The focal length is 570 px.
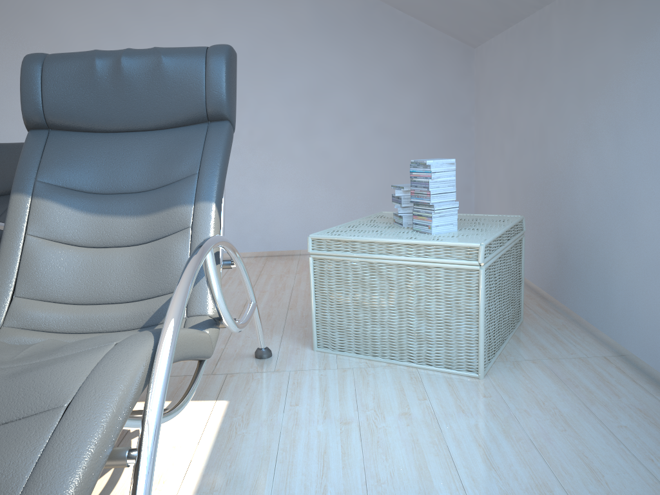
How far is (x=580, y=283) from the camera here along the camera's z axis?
2.62 metres

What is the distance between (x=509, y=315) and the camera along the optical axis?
2487 millimetres

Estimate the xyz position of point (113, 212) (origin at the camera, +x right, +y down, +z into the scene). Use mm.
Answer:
(-699, -113, 1843)

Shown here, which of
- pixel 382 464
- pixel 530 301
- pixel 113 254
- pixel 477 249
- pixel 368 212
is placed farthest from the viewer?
pixel 368 212

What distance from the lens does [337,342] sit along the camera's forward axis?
7.93ft

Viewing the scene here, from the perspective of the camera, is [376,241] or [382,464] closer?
[382,464]

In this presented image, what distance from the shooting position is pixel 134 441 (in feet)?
5.86

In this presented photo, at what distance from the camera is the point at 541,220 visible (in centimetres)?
307

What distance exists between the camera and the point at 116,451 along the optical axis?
2.97 ft

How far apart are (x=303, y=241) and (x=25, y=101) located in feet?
8.97

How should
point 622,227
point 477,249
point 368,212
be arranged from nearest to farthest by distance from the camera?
point 477,249
point 622,227
point 368,212

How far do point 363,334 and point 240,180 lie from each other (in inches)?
94.8

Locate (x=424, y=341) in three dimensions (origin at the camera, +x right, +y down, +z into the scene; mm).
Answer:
(368, 368, 2227)

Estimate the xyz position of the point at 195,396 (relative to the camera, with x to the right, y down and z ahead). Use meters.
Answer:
(-0.49, 0.54, 2.08)

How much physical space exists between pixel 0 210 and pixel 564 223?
101 inches

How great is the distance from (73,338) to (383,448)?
0.95 metres

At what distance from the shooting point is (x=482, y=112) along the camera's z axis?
13.5ft

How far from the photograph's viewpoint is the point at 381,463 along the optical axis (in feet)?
5.27

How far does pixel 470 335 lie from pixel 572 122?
3.92 ft

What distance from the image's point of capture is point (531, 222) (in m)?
3.22

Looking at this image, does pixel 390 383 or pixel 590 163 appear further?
pixel 590 163

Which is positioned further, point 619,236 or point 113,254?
point 619,236

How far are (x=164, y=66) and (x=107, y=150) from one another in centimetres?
35
